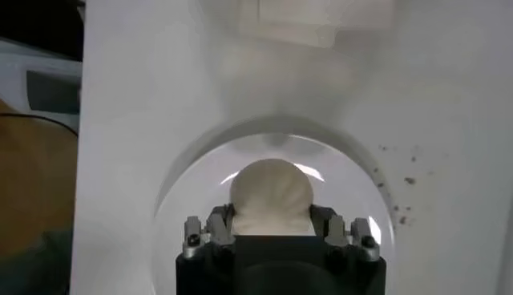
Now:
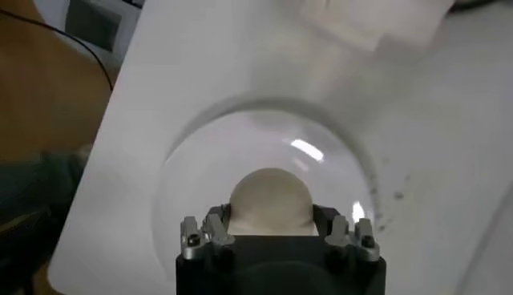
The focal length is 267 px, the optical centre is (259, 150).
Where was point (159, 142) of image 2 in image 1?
[146, 200]
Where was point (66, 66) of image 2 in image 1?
[44, 141]
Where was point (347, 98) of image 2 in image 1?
[325, 97]
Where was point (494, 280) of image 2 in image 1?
out of view
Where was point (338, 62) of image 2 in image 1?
[304, 64]
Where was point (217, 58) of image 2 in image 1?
[180, 98]
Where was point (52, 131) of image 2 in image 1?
[47, 208]
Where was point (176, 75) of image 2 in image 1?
[143, 127]
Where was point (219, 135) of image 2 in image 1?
[204, 176]
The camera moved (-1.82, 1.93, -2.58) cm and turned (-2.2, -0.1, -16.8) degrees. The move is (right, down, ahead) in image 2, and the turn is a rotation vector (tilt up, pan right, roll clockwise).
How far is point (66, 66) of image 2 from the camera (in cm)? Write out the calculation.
In image 1: (44, 141)
Lens distortion: small
Without the rotation = (44, 141) rotated by (2.2, 0.1, 16.8) degrees = (57, 69)
Disparity in x = 57 - 66 = -9 px, too small to triangulate
Estimated depth: about 109.7 cm
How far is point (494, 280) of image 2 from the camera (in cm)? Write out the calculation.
In image 1: out of view, so can't triangulate
Estimated depth: about 39.5 cm
